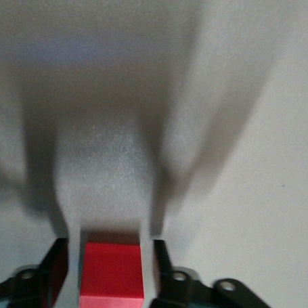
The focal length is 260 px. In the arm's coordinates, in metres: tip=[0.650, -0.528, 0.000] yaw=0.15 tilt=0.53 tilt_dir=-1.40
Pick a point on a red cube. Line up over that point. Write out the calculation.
Red cube: pixel (111, 277)
Going straight down, the gripper lands at: (110, 258)
Error right in the image ≈ 0.003 m
Error up in the image ≈ 0.024 m (measured parallel to the ground, though from here the point appears below the landing spot)
Image right, in the arm's axes = (cos(yaw), sin(yaw)) = (cos(0.15), sin(0.15)) = (0.989, 0.149)
Image up, in the arm's axes = (-sin(yaw), cos(yaw)) = (-0.149, 0.989)
Move = error right × image right + error up × image up = 0.003 × (0.989, 0.149) + 0.024 × (-0.149, 0.989) = (-0.001, 0.024) m
New position = tip + move = (0.650, -0.528) + (-0.001, 0.024) = (0.649, -0.504) m
Length of the move = √((-0.001)² + 0.024²) = 0.024 m
Lined up already (within 0.02 m)? 0.024 ≥ 0.02, so no
